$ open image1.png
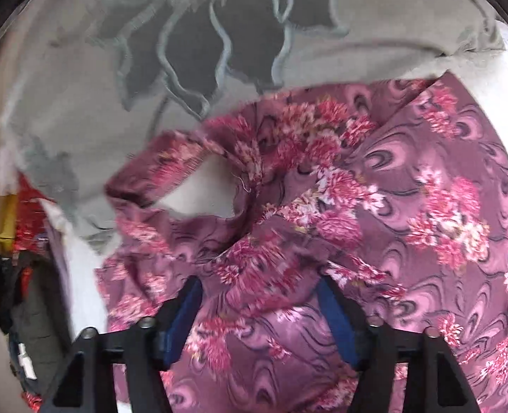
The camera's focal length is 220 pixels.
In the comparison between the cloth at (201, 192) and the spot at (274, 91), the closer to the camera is the spot at (274, 91).
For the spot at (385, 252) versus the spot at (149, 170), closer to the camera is the spot at (385, 252).
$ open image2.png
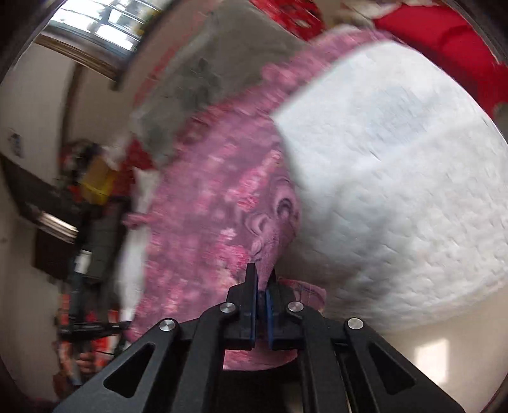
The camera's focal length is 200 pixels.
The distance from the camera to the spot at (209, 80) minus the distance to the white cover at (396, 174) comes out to 28 cm.
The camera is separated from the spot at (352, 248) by 16 cm.
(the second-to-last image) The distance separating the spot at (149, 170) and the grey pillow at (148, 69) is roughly 8 cm.
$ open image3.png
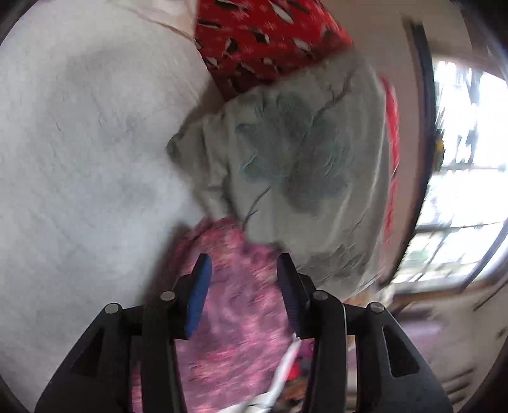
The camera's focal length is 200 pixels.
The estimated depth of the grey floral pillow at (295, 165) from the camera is 21 cm.
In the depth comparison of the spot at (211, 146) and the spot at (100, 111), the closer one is the spot at (100, 111).
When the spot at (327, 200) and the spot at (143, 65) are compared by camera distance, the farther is the spot at (327, 200).
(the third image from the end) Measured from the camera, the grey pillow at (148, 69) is 11 cm away.
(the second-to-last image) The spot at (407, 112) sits 15 cm from the camera.
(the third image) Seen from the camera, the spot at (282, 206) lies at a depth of 25 cm.
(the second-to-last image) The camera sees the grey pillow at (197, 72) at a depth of 42 cm.
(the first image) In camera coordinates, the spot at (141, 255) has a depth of 18 cm.
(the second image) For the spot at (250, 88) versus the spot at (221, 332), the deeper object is the spot at (250, 88).
